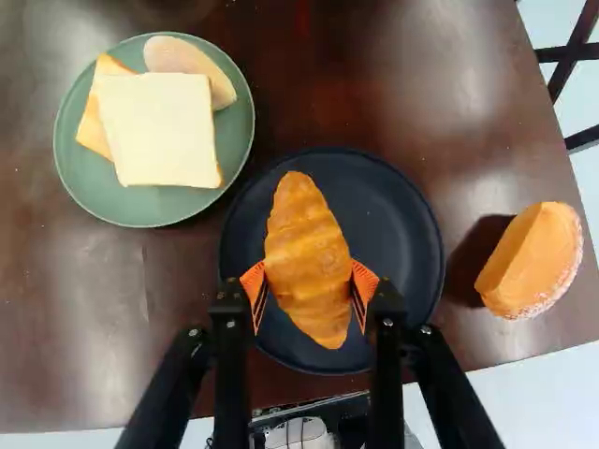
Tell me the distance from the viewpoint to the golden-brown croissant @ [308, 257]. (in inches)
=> about 6.0 inches
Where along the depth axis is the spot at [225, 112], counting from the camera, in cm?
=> about 28.2 centimetres
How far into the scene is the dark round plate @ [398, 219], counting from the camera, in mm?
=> about 268 millimetres
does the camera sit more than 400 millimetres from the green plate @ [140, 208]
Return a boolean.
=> false
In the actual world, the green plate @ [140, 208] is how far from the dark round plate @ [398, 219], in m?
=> about 0.315 metres
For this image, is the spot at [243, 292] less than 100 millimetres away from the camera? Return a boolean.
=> false
